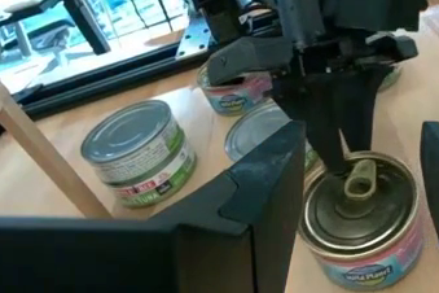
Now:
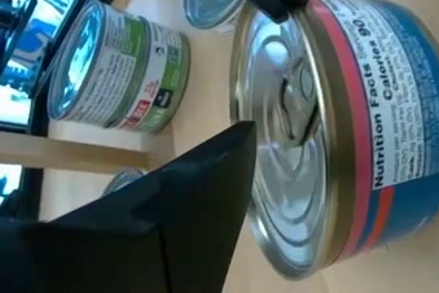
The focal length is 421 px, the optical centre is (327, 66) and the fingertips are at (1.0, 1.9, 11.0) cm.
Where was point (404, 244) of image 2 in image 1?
out of view
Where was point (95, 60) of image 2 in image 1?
[151, 140]
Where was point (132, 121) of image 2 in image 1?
[133, 191]
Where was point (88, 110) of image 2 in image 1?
[118, 168]
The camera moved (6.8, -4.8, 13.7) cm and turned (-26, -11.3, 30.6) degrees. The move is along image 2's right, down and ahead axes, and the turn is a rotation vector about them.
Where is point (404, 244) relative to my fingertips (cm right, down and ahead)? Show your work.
Same point in image 1: out of view, so can't triangulate
Estimated depth ~ 14.2 cm
Right of the camera = (x - centre x) * depth / focal length = (404 - 327) * 14.2 / 421 = 2.6 cm
Down from the camera = (y - centre y) * depth / focal length = (244 - 66) * 14.2 / 421 = 6.0 cm
Offset = (right, down, depth) - fingertips = (2.6, 6.0, 14.2) - (1.0, 1.9, 11.0) = (1.6, 4.1, 3.2) cm
Between the fingers? no
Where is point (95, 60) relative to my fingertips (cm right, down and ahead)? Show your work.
Same point in image 1: (151, 140)
Lens distortion: small
Without the rotation = (151, 140) rotated by (26, 11.3, -30.6) degrees = (250, 9)
Disparity in x = 250 - 95 = 155 px
Pixels from centre = 250 - 327 = -77 px
Depth = (focal length * move right - pixels from centre * move ahead) / disparity = (421 * 6.8 - (-77) * 13.7) / 155 = (2862.8 - (-1054.9)) / 155 = 3917.7 / 155 = 25.3 cm
Right of the camera = (x - centre x) * depth / focal length = (95 - 327) * 25.3 / 421 = -13.9 cm
Down from the camera = (y - centre y) * depth / focal length = (60 - 66) * 25.3 / 421 = -0.4 cm
Offset = (right, down, depth) - fingertips = (-13.9, -0.4, 25.3) - (1.0, 1.9, 11.0) = (-14.9, -2.3, 14.3) cm
Between the fingers? no
